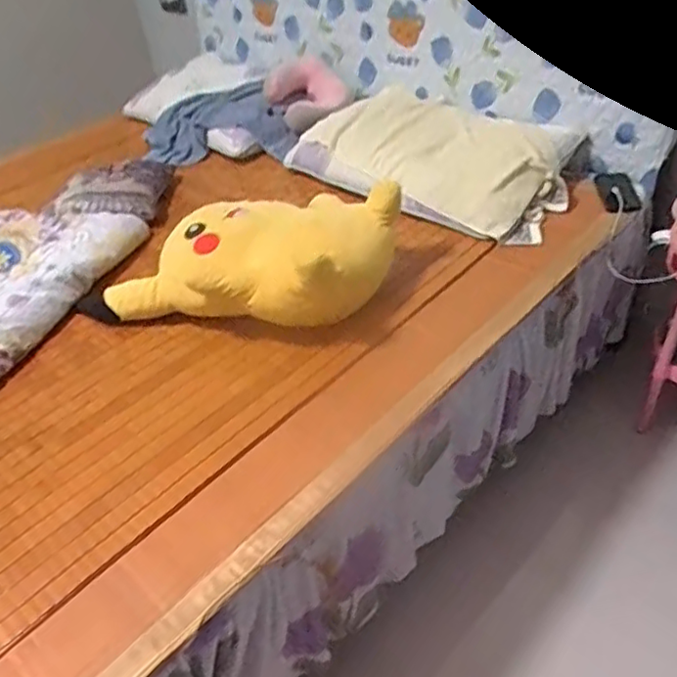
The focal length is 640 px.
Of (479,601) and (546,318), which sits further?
(479,601)

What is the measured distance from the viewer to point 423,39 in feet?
5.806

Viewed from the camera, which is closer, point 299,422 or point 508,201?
point 299,422

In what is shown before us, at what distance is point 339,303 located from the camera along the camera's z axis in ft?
3.872

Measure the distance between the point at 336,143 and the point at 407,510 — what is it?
0.963 meters

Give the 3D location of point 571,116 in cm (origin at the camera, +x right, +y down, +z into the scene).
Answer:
(55.7, -52.9, 152.7)

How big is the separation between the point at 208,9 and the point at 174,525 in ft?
6.818

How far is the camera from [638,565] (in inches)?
59.84

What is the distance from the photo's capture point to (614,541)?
1.548m

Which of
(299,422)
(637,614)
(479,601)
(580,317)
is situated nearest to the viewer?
(299,422)

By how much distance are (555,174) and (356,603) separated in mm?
996

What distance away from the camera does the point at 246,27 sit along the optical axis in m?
2.246

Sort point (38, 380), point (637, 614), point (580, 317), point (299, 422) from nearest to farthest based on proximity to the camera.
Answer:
point (299, 422), point (38, 380), point (580, 317), point (637, 614)

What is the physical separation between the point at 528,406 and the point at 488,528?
540 mm

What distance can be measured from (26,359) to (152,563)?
0.563 m

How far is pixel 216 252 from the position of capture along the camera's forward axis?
123.3 cm

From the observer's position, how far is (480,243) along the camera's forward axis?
1374 mm

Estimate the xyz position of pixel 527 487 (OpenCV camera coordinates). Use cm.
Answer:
(51.8, 40.8, 174.9)

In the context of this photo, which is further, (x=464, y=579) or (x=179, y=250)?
(x=464, y=579)

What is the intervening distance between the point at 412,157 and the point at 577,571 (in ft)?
3.606

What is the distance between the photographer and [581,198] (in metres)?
1.468

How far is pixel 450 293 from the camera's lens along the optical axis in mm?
1255

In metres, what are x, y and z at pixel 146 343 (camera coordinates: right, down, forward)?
(-0.379, 0.011, 1.261)
